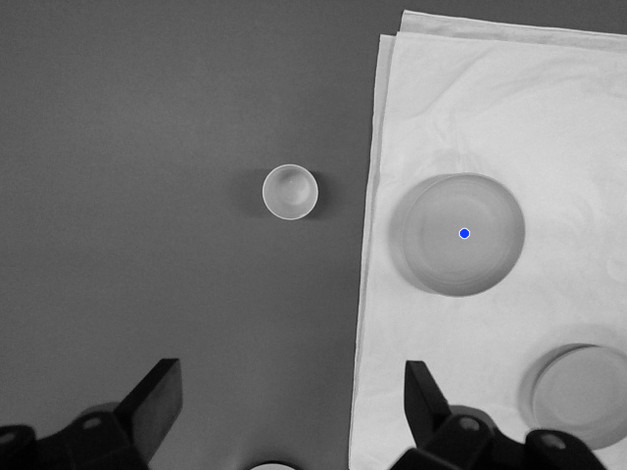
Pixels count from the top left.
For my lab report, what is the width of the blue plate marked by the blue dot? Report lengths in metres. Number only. 0.20
